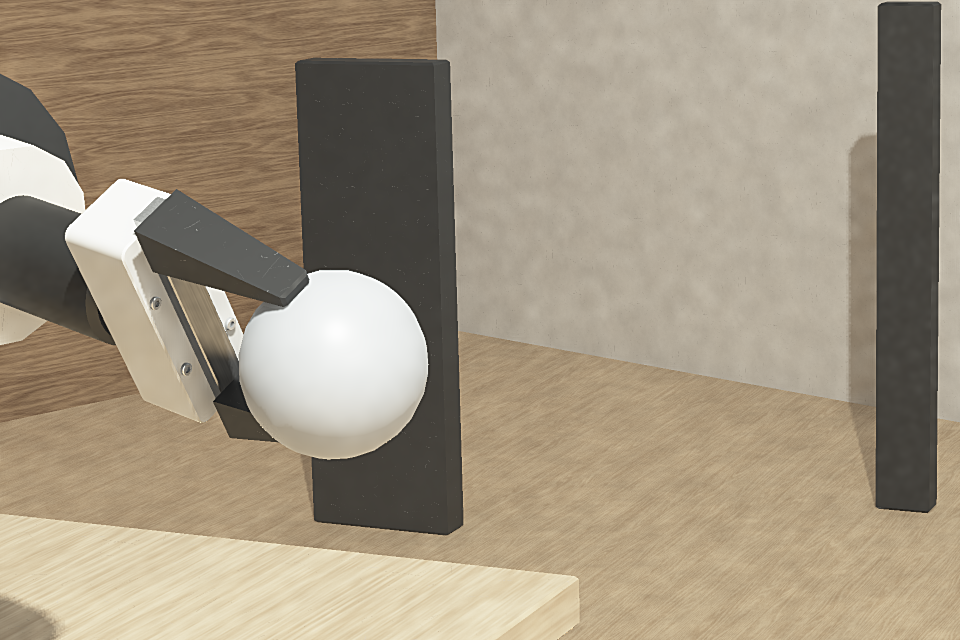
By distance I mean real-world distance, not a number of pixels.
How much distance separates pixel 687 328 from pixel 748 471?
0.761m

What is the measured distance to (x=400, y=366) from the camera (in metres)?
0.842

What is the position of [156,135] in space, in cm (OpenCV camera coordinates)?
(-61.3, -35.0, 465.1)

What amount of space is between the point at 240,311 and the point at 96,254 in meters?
3.978

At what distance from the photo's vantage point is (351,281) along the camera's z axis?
2.791 feet

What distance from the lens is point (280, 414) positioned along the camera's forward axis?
2.761ft

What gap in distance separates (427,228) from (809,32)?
111.5 centimetres

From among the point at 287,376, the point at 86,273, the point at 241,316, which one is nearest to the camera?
the point at 287,376

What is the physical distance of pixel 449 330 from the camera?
11.943 ft

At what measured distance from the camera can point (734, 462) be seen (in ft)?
13.327

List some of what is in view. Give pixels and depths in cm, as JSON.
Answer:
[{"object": "ball", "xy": [334, 366], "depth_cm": 83.2}]

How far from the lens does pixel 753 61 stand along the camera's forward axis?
4506mm

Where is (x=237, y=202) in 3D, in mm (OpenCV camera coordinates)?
(-475, -230, 4805)

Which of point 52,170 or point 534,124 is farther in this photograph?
point 534,124

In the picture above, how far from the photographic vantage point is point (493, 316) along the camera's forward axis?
5121 millimetres

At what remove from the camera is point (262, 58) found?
480.5 cm

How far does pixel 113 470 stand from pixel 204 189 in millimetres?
807
